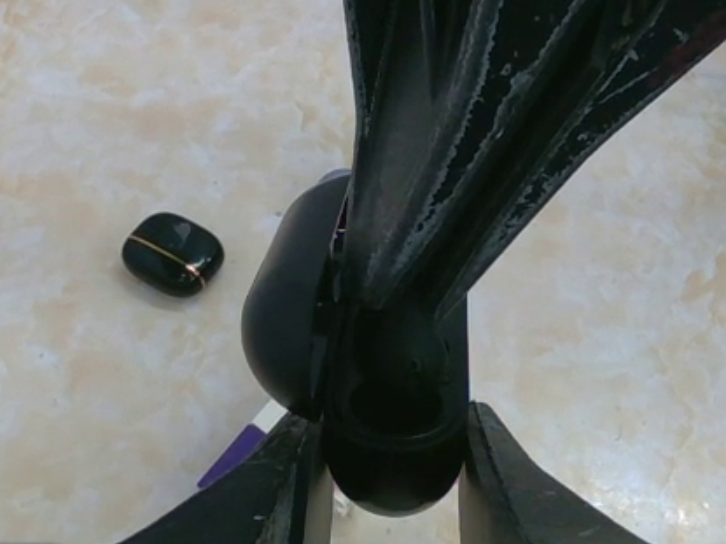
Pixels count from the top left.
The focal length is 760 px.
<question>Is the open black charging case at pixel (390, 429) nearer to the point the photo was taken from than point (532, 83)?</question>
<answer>No.</answer>
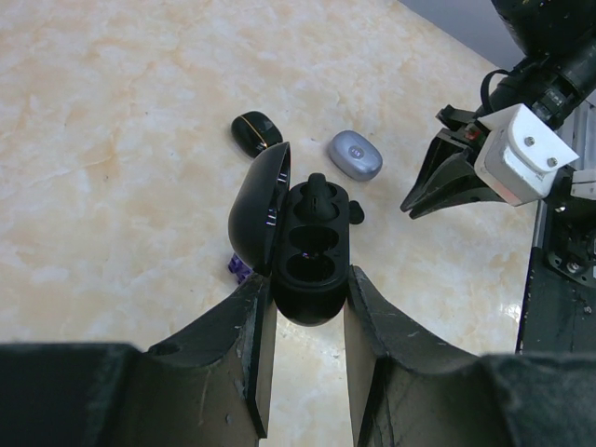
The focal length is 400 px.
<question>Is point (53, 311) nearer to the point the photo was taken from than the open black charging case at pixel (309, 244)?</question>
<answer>No.</answer>
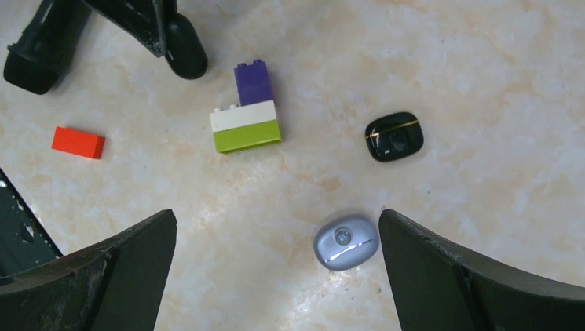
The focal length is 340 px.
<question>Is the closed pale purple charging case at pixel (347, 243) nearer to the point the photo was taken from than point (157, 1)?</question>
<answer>No.</answer>
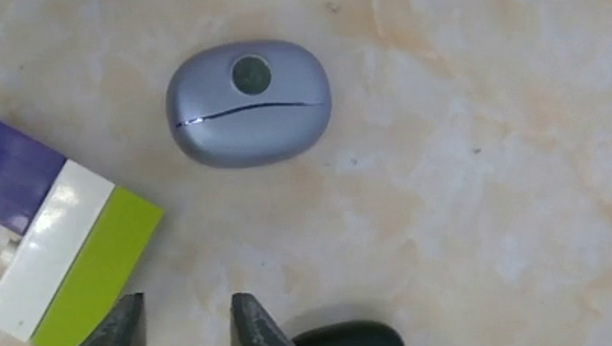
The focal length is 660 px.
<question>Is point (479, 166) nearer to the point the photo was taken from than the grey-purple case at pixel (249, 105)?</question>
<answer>No.</answer>
